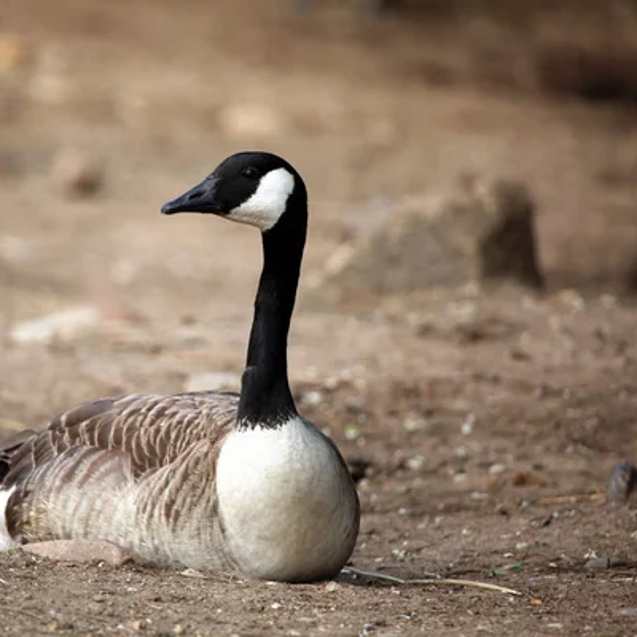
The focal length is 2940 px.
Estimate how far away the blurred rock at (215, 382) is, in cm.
1503.9
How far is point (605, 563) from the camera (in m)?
11.148
